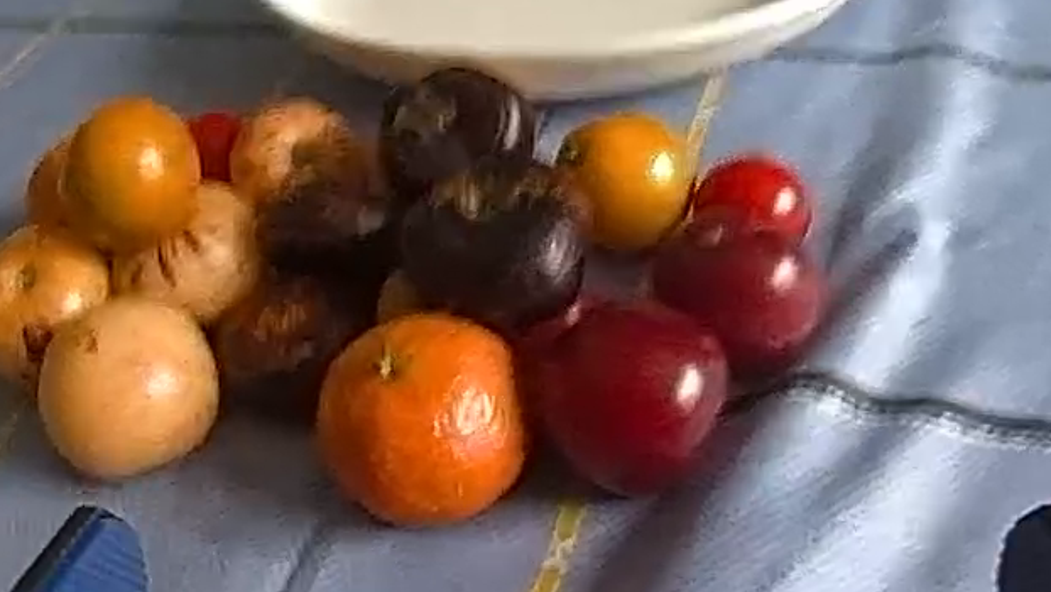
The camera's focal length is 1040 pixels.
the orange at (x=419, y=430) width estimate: 0.043 m
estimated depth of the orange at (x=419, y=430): 0.202 m
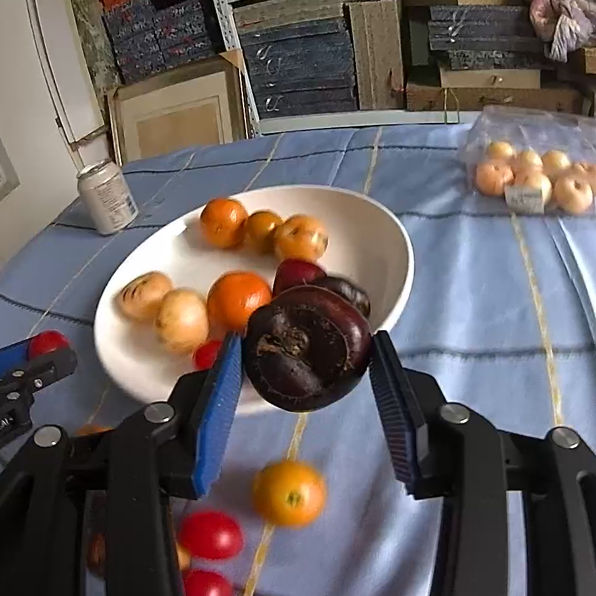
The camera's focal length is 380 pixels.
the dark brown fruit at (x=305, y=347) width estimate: 0.040 m
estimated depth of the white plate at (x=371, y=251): 0.306 m
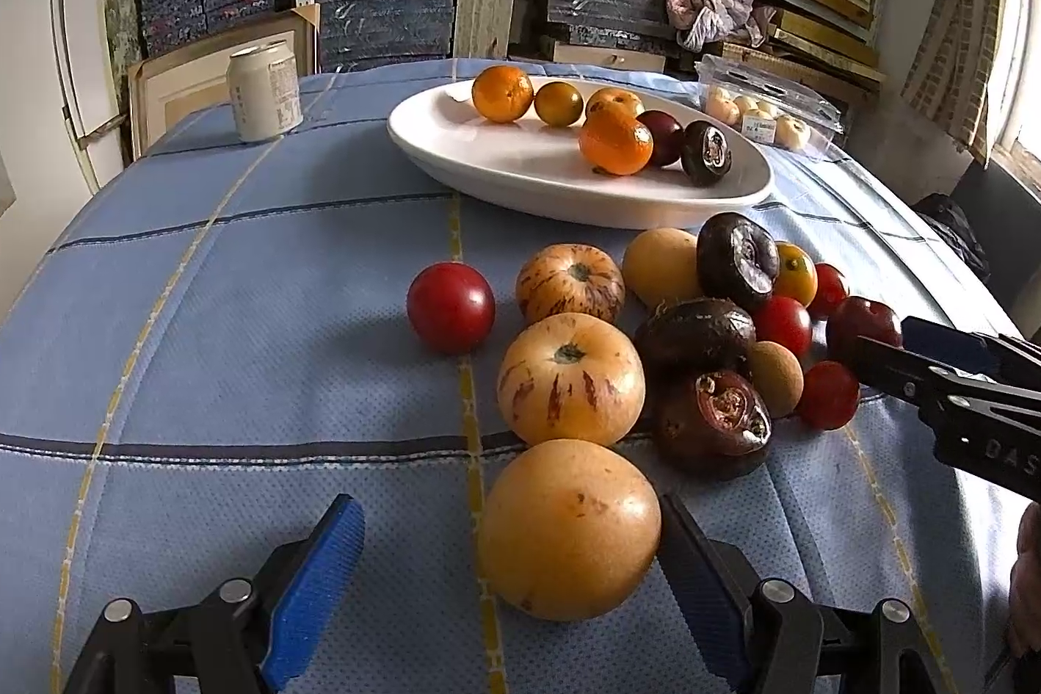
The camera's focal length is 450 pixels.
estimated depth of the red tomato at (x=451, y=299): 0.151 m
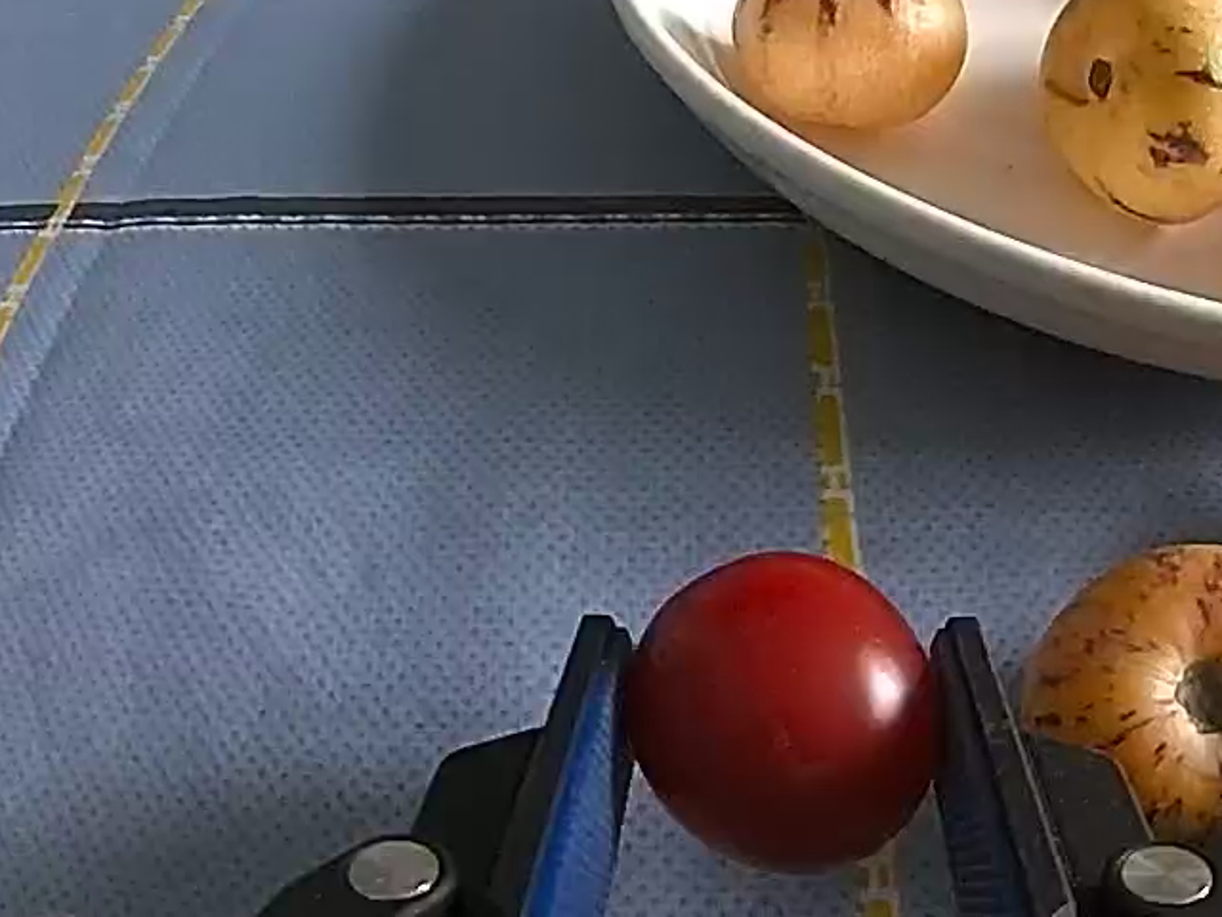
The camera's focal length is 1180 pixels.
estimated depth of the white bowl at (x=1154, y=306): 0.158 m
